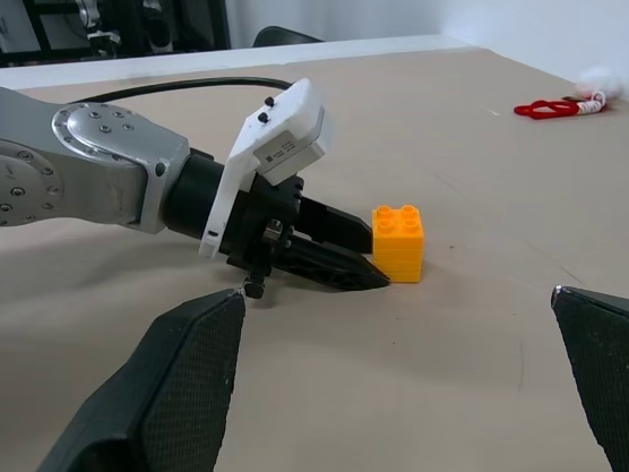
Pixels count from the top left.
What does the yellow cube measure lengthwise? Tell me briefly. Maybe 0.050 metres.
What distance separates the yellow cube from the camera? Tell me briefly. That's 0.275 metres.
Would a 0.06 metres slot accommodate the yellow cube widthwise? Yes.
